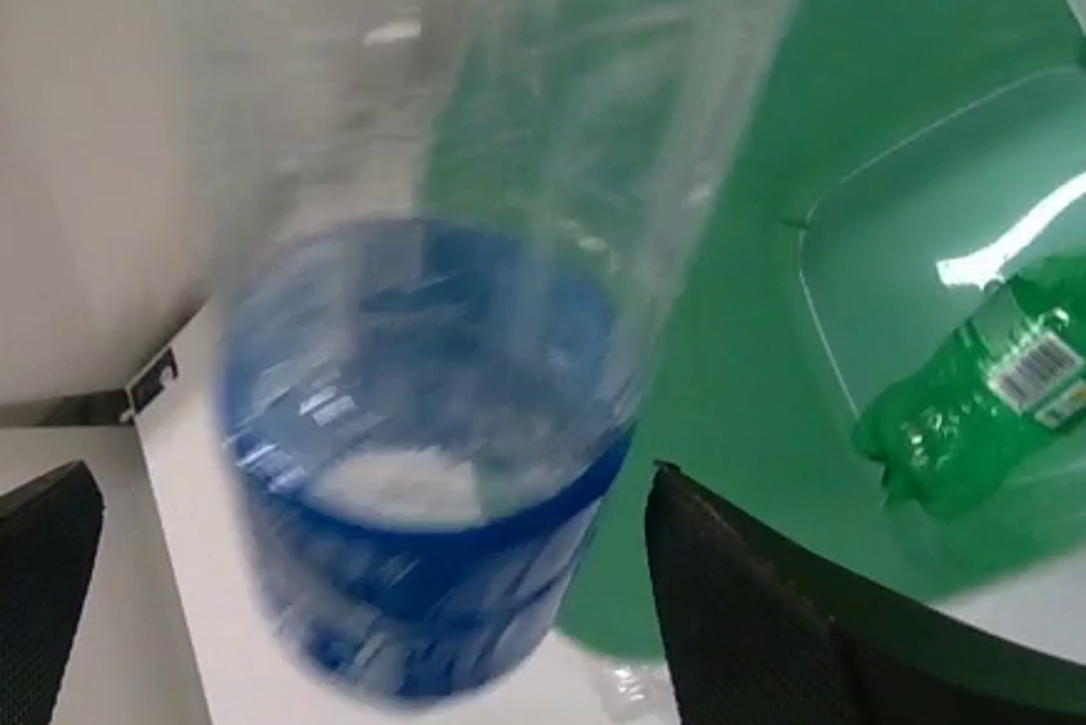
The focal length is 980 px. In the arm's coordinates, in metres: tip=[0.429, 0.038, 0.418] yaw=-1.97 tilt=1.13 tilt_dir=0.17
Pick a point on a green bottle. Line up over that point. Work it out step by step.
Green bottle: at (1062, 337)
Where the gripper would land: (1066, 405)
Gap right in the image ≈ 0.000 m
Gap up in the image ≈ 0.027 m
Image right, in the arm's axes = (cos(yaw), sin(yaw)) = (cos(-1.97), sin(-1.97)) = (-0.389, -0.921)
Image up, in the arm's axes = (-sin(yaw), cos(yaw)) = (0.921, -0.389)
Move = gap right * image right + gap up * image up = 0.000 * (-0.389, -0.921) + 0.027 * (0.921, -0.389) = (0.025, -0.011) m
Goal = tip + move = (0.429, 0.038) + (0.025, -0.011) = (0.454, 0.027) m
Distance to move = sqrt(0.025^2 + (-0.011)^2) = 0.027 m
Lined up before moving (within 0.02 m)? 0.027 >= 0.02, so no
